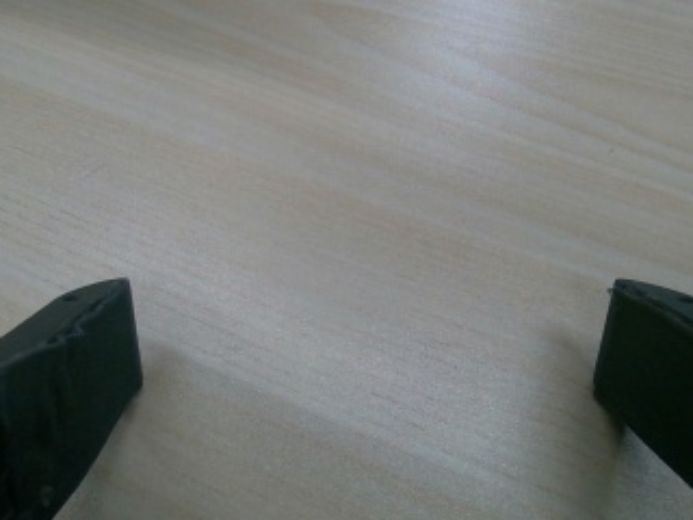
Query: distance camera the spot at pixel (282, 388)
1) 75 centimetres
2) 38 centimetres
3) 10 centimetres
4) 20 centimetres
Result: 3
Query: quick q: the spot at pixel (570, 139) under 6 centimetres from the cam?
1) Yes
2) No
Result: 2
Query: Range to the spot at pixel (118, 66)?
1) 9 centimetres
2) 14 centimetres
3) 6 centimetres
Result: 2
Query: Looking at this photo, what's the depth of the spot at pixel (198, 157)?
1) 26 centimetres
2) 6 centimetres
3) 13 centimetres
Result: 3
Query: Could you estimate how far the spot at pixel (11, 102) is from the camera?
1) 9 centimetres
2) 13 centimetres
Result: 2
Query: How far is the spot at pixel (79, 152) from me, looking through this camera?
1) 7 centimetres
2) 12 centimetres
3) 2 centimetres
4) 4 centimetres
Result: 2
